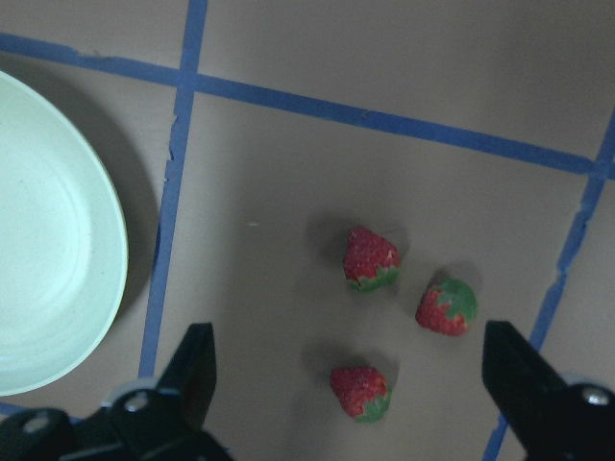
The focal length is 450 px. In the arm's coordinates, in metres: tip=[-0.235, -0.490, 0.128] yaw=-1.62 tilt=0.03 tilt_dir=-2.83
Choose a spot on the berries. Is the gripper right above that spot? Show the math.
Berries: at (361, 392)
Spot straight below the gripper: (336, 249)
Error right in the picture ≈ 0.014 m
Error up in the picture ≈ -0.079 m
Picture right, in the arm's axes = (cos(yaw), sin(yaw)) = (cos(-1.62), sin(-1.62)) = (-0.049, -0.999)
Picture up, in the arm's axes = (-sin(yaw), cos(yaw)) = (0.999, -0.049)
Move = error right × picture right + error up × picture up = 0.014 × (-0.049, -0.999) + (-0.079) × (0.999, -0.049) = (-0.080, -0.010) m
Target = tip + move = (-0.235, -0.490) + (-0.080, -0.010) = (-0.315, -0.500) m
Length of the move = √((-0.080)² + (-0.010)²) = 0.081 m
Lined up (within 0.02 m)? 0.081 ≥ 0.02, so no
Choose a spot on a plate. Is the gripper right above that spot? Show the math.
Plate: at (48, 240)
Spot straight below the gripper: (336, 249)
Error right in the picture ≈ -0.171 m
Error up in the picture ≈ 0.009 m
Picture right, in the arm's axes = (cos(yaw), sin(yaw)) = (cos(-1.62), sin(-1.62)) = (-0.049, -0.999)
Picture up, in the arm's axes = (-sin(yaw), cos(yaw)) = (0.999, -0.049)
Move = error right × picture right + error up × picture up = -0.171 × (-0.049, -0.999) + 0.009 × (0.999, -0.049) = (0.017, 0.170) m
Target = tip + move = (-0.235, -0.490) + (0.017, 0.170) = (-0.218, -0.320) m
Length of the move = √(0.017² + 0.170²) = 0.171 m
Lined up (within 0.02 m)? 0.171 ≥ 0.02, so no
